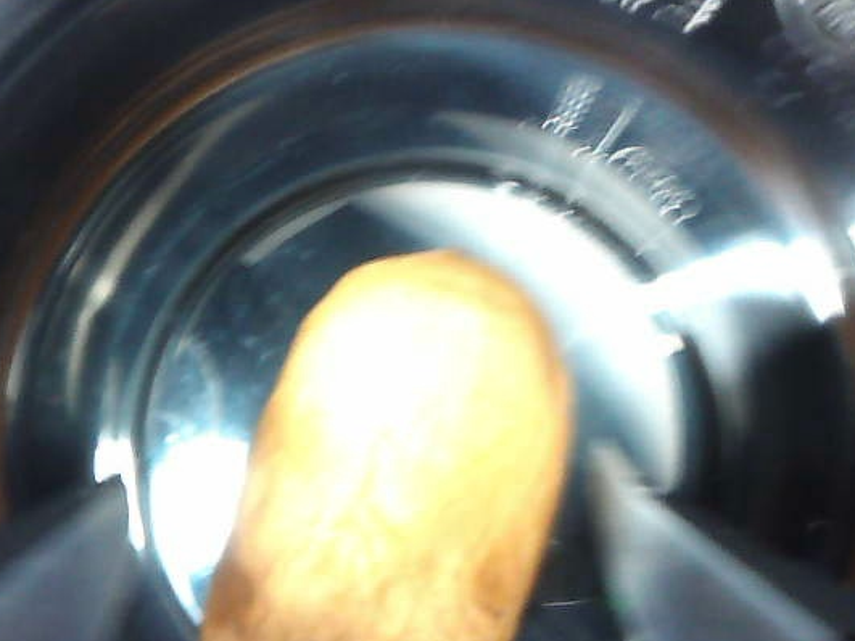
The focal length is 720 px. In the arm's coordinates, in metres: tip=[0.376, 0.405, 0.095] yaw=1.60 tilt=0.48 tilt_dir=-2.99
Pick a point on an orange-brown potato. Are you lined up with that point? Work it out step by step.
Orange-brown potato: at (404, 480)
Spot straight below the gripper: (372, 481)
Offset right in the image ≈ 0.006 m
Offset up in the image ≈ 0.003 m
Image right, in the arm's axes = (cos(yaw), sin(yaw)) = (cos(1.60), sin(1.60)) = (-0.029, 1.000)
Image up, in the arm's axes = (-sin(yaw), cos(yaw)) = (-1.000, -0.029)
Move = offset right · image right + offset up · image up = 0.006 · (-0.029, 1.000) + 0.003 · (-1.000, -0.029) = (-0.003, 0.006) m
Goal = tip + move = (0.376, 0.405) + (-0.003, 0.006) = (0.373, 0.411) m
Distance to move = √((-0.003)² + 0.006²) = 0.007 m
Lined up (within 0.02 m)? 0.007 < 0.02, so yes
